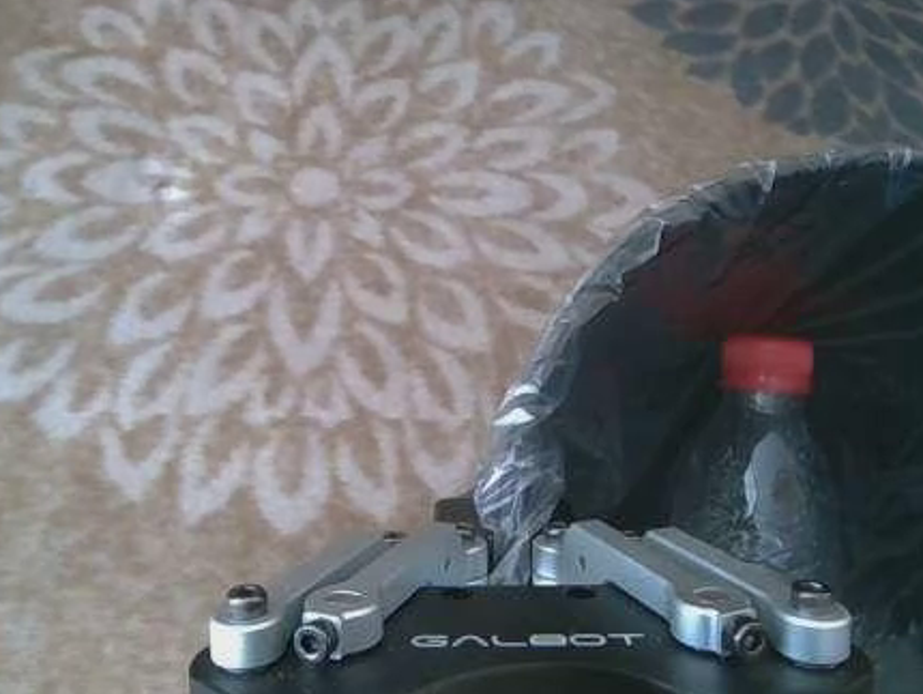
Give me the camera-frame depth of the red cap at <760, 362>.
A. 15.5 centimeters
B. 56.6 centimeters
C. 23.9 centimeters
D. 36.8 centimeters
C
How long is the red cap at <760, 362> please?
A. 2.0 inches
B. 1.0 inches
B
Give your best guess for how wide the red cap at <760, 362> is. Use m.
0.015 meters
